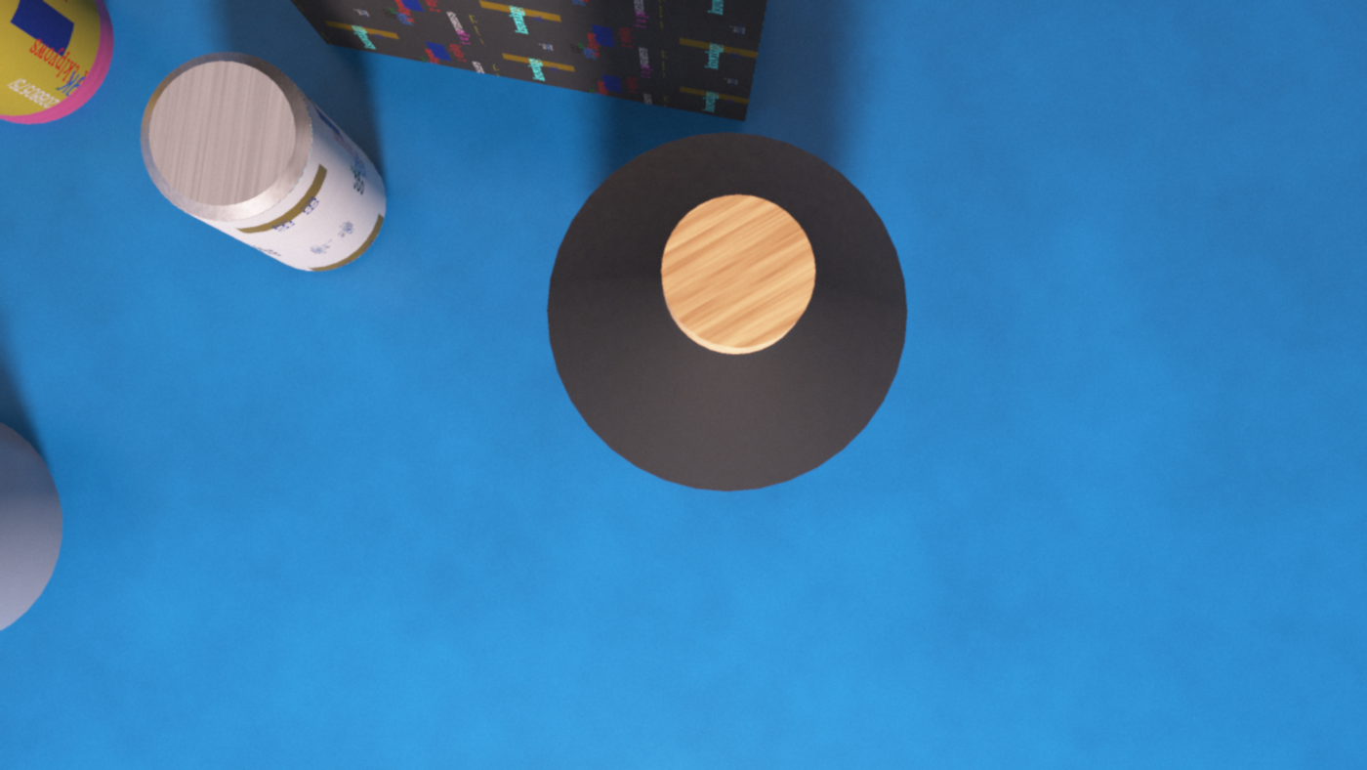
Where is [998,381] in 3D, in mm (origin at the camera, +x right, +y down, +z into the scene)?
(122, -1, 624)

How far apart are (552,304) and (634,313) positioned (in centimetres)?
4.5

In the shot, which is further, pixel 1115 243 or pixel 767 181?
pixel 1115 243

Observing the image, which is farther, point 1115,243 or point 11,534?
point 1115,243

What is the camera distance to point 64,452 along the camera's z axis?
622 millimetres

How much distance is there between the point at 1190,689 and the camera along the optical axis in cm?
61.7

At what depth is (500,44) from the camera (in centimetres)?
57.7

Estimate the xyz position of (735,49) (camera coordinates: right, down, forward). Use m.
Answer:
(0.017, -0.110, 0.525)

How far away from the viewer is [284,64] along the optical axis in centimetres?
63.0

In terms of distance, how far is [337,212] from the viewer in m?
0.555

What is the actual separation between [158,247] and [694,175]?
0.333 meters

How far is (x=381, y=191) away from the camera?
614 mm

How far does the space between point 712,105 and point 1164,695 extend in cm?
28.5

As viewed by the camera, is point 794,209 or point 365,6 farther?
point 365,6

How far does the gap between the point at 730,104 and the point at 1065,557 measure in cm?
21.6

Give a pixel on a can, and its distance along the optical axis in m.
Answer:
(261, 162), 0.493 m

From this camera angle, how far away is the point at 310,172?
0.504 meters

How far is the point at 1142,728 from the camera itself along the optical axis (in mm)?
617
